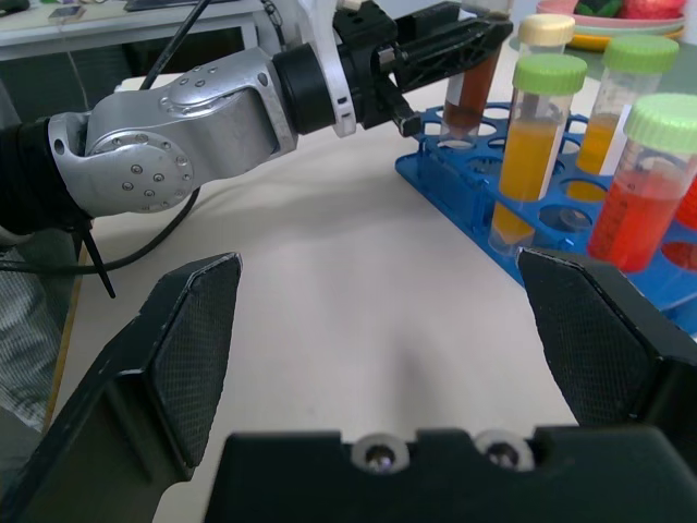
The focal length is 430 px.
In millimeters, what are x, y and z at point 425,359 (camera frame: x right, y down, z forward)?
(41, 49, 218)

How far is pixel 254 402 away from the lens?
0.204 m

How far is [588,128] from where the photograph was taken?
25.9cm

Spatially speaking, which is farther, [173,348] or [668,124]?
[668,124]

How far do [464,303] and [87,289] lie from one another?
231 mm

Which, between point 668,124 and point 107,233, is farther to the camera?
point 107,233

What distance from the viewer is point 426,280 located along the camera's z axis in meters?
0.263

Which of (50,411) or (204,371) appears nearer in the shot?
(204,371)

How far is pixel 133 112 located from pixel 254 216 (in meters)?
0.121

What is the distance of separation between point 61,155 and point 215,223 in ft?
0.387

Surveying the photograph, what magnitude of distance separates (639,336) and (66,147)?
0.798ft

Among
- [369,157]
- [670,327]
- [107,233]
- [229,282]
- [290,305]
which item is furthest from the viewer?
[369,157]

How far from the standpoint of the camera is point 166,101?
22.0cm

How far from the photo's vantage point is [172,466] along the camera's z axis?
70 millimetres

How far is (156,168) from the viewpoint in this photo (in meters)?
0.221

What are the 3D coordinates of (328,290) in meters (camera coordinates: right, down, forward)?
(-0.009, 0.017, 0.259)

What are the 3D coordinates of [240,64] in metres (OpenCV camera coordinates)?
(-0.054, -0.103, 0.225)

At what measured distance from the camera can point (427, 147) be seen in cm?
31.3

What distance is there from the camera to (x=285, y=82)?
0.227 meters

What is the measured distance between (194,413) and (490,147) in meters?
0.288

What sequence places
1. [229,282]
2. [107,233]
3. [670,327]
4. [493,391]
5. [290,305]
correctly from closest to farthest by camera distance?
[670,327] < [229,282] < [493,391] < [290,305] < [107,233]

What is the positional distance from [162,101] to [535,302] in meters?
0.206

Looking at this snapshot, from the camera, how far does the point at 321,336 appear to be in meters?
0.233
